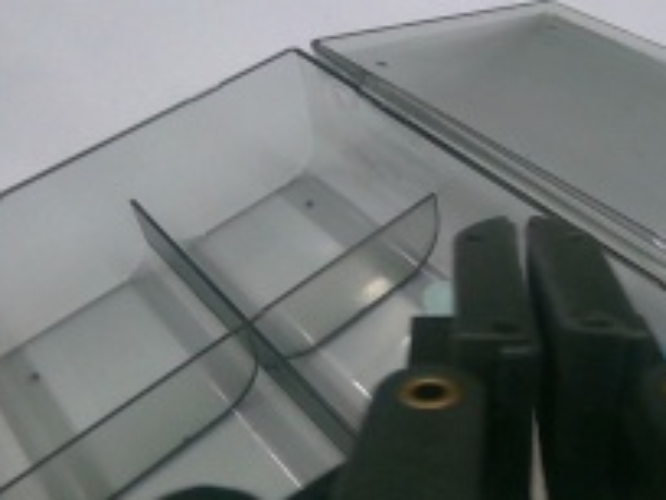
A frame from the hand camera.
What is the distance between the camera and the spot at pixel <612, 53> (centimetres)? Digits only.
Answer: 25.6
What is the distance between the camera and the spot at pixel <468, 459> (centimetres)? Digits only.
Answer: 6.1
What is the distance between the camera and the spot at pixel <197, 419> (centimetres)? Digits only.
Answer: 18.1
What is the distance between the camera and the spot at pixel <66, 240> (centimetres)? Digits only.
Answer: 20.1
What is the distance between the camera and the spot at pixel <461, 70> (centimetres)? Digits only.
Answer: 26.0
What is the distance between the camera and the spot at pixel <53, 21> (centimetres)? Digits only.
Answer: 34.6
